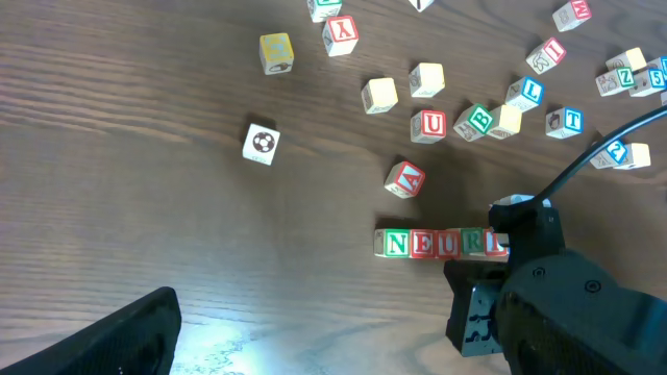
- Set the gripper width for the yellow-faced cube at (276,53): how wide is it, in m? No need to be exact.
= 0.03
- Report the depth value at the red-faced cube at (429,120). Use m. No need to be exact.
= 0.39
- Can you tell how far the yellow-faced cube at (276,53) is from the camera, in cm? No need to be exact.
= 36
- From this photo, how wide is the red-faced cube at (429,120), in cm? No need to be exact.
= 4
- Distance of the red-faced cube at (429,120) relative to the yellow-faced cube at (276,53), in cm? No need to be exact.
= 18
